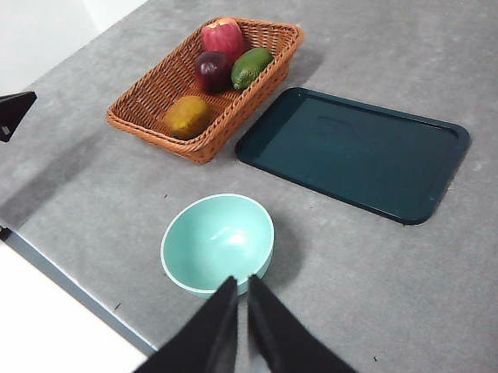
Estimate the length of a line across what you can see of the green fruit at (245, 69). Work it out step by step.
Physical span ≈ 7.8 cm
Edge pixels: (232, 84), (266, 47)
Apparent span = sqrt((266 - 232)^2 + (84 - 47)^2) = 50 px
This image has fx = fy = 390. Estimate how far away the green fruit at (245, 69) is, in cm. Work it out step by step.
Depth = focal length * physical span / apparent span = 390 * 7.8 / 50 = 60.8 cm
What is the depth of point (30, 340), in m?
0.435
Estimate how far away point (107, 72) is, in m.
0.770
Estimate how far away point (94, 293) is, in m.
0.458
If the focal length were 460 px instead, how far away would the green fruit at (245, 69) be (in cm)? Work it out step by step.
Depth = focal length * physical span / apparent span = 460 * 7.8 / 50 = 71.8 cm
